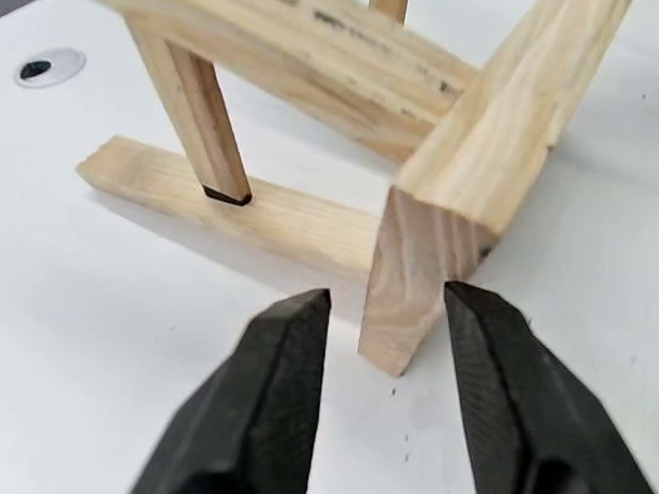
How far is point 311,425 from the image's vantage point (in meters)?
0.08

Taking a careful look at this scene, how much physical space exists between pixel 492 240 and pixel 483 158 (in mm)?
22

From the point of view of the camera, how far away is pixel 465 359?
7.5 cm

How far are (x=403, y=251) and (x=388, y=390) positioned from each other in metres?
0.10

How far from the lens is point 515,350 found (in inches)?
2.42

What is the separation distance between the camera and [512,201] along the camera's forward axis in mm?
81

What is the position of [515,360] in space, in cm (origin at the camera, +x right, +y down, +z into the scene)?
(3.1, 1.9, 6.0)

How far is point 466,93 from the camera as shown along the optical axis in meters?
0.11

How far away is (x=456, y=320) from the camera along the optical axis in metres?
0.08

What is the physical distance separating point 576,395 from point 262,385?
5.0 cm

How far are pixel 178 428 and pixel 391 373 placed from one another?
0.419 feet

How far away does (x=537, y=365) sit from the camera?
0.193 ft

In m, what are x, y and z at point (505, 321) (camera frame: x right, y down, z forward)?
(0.033, 0.014, 0.068)

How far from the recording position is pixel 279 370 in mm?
63

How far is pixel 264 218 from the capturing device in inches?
9.23

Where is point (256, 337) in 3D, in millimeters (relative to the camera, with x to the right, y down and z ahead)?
(-13, 17, 69)
